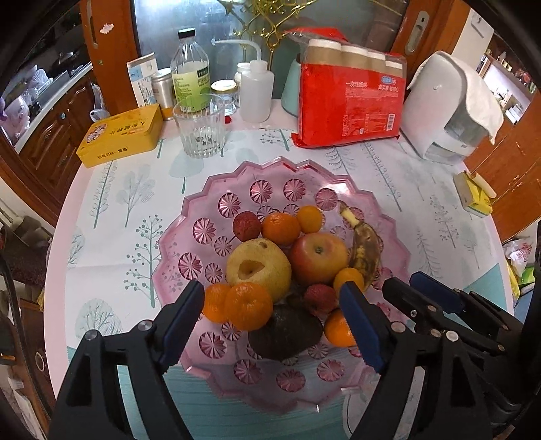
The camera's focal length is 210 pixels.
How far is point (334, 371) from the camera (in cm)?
16.7
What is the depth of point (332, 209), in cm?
26.0
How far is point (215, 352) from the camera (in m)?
0.168
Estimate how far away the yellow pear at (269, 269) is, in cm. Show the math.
Physical span ≈ 6.6 cm
Edges: (230, 255), (291, 278)
Span in pixels = sqrt((291 - 230)^2 + (278 - 255)^2) = 65 px
Depth = focal length * physical span / span in pixels = 210 * 6.6 / 65 = 21.3 cm
